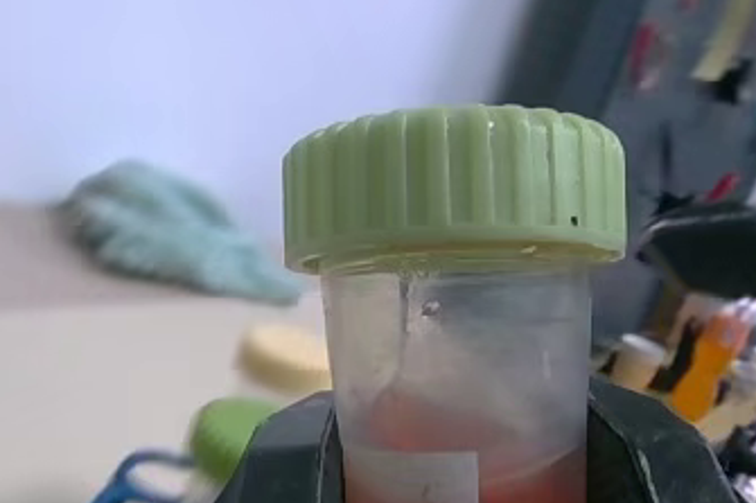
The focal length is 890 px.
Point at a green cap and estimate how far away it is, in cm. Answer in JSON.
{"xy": [452, 181], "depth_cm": 7.4}
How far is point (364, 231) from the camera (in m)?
0.08
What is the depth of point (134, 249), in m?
0.66
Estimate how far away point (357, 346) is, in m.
0.08
